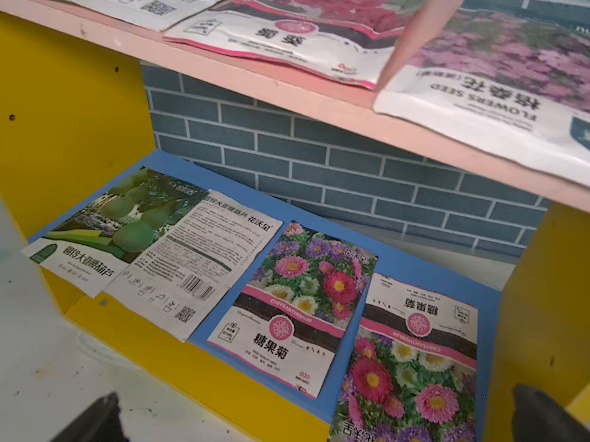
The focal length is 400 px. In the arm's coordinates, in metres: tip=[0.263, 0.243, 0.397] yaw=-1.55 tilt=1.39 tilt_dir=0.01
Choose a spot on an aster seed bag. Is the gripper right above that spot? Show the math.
Aster seed bag: at (409, 390)
Where the gripper would land: below the picture
Offset right in the picture ~ 0.102 m
Offset up in the picture ~ 0.136 m
Picture right, in the arm's axes = (cos(yaw), sin(yaw)) = (cos(-1.55), sin(-1.55)) = (0.021, -1.000)
Picture up, in the arm's axes = (-sin(yaw), cos(yaw)) = (1.000, 0.021)
Move = offset right * picture right + offset up * picture up = 0.102 * (0.021, -1.000) + 0.136 * (1.000, 0.021) = (0.138, -0.099) m
Goal = tip + move = (0.263, 0.243) + (0.138, -0.099) = (0.401, 0.144) m
Distance to move = sqrt(0.138**2 + (-0.099)**2) = 0.170 m
Lined up (within 0.02 m)? 0.170 >= 0.02, so no
